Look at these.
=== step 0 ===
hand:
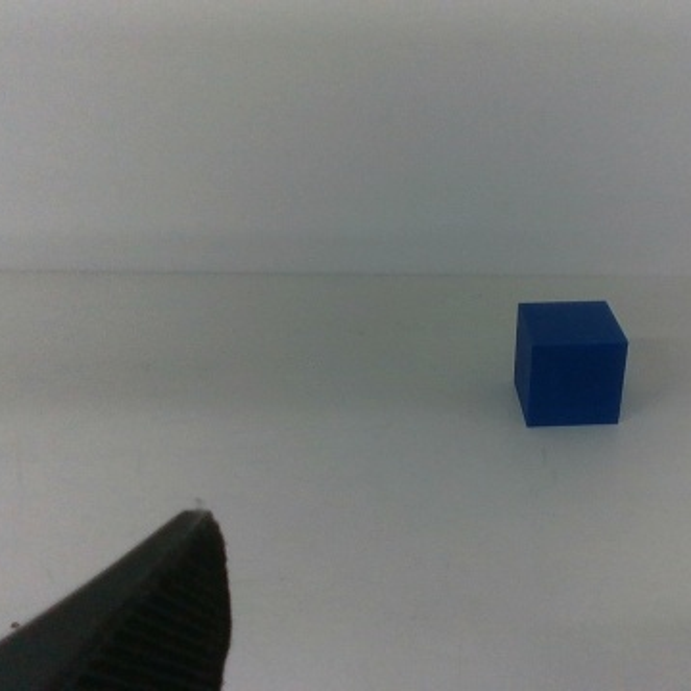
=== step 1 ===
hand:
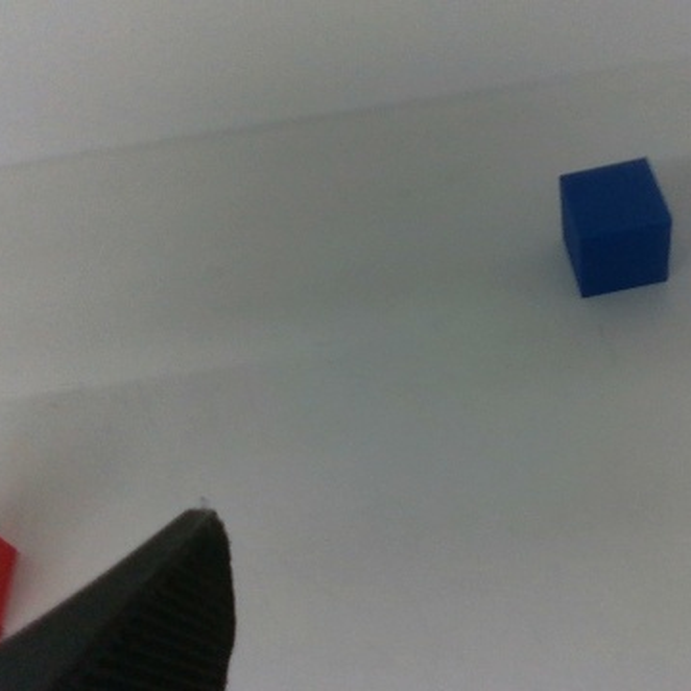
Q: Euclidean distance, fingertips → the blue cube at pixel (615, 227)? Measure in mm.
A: Around 369 mm
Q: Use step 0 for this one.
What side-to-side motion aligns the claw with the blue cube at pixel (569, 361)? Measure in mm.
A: 55 mm to the right
